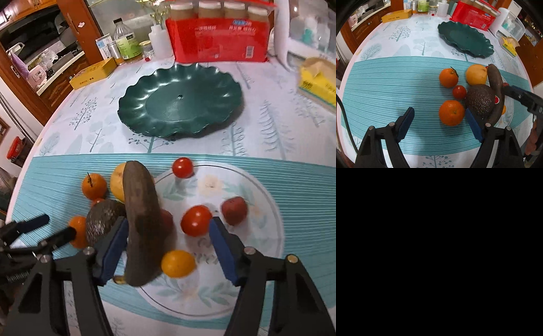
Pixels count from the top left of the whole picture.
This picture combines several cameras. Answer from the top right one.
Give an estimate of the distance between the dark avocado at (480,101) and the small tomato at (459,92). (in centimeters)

4.5 centimeters or so.

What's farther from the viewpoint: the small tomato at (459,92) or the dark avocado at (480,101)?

The small tomato lies farther out.

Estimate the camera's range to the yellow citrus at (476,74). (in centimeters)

Roughly 14.7 centimeters.

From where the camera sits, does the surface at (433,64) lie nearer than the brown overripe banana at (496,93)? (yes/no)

No.

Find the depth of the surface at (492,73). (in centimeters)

Depth: 13.4 centimeters.

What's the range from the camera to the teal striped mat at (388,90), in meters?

I'd estimate 0.149 meters.

